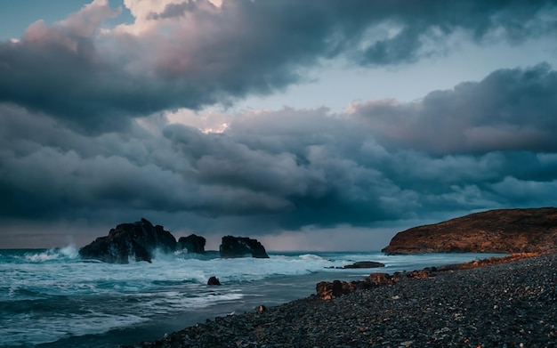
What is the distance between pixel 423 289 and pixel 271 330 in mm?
9344

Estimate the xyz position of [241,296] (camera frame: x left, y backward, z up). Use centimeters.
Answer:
(265, -2988, -881)

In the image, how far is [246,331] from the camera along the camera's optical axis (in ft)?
49.4

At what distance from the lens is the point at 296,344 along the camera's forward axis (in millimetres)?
12156

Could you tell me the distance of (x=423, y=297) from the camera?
57.6 ft

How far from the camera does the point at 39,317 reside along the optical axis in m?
21.4

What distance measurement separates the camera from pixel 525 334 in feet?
32.1

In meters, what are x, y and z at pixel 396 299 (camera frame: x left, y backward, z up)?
(-5.12, -18.08, -5.45)

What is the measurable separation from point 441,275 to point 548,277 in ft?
37.4

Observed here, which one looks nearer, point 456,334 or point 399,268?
point 456,334

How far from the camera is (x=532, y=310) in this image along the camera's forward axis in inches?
496

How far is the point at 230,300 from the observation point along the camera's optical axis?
27891 millimetres

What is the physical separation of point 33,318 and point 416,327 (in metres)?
19.1

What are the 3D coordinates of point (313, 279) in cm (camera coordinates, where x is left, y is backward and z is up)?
(-370, -4378, -1114)

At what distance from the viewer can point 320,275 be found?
5047cm

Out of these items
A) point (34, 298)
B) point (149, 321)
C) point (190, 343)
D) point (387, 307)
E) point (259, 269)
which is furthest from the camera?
point (259, 269)

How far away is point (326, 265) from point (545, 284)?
55.7 metres

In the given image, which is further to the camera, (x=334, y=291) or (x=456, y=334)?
(x=334, y=291)

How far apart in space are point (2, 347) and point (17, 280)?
77.2ft

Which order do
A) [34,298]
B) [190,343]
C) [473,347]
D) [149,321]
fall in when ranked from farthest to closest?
[34,298]
[149,321]
[190,343]
[473,347]

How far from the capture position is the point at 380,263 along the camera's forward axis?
213 feet

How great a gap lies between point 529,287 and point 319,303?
376 inches
